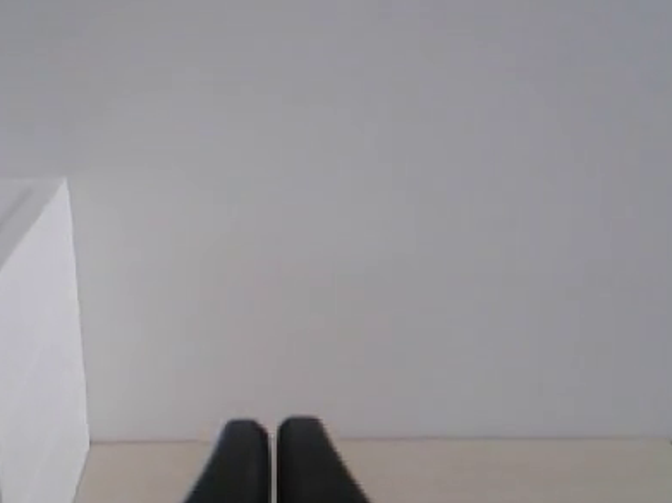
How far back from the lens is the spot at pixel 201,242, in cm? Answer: Looks like 66.6 cm.
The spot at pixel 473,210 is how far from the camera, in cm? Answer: 67.4 cm or so.
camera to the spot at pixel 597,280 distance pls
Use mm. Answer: I'd say 707 mm.
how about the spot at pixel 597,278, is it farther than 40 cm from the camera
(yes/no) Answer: yes
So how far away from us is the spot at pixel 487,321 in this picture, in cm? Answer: It's about 71.4 cm away.
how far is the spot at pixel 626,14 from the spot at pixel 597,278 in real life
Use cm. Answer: Best guess: 20.8 cm.
